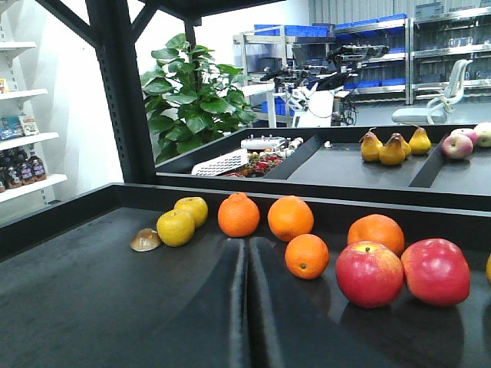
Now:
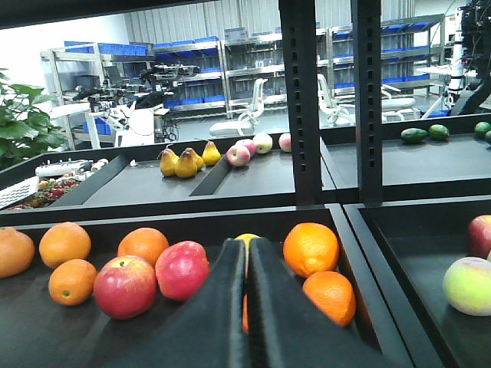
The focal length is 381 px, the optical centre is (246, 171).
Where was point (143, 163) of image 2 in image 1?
[338, 145]
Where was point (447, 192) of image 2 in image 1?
out of view
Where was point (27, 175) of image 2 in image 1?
[234, 146]
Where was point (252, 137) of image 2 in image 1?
[472, 126]
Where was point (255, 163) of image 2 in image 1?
[477, 158]
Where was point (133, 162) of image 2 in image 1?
[328, 143]
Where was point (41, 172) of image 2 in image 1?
[245, 145]
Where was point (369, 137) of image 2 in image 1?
out of view
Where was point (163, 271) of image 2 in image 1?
[415, 267]
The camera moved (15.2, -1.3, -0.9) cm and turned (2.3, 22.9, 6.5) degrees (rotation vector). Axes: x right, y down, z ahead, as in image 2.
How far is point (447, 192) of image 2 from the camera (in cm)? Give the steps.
Same point in image 1: out of view, so can't triangulate
Depth ~ 81.9 cm
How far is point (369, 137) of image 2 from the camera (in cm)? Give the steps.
Same point in image 1: out of view, so can't triangulate
Depth ~ 73.1 cm
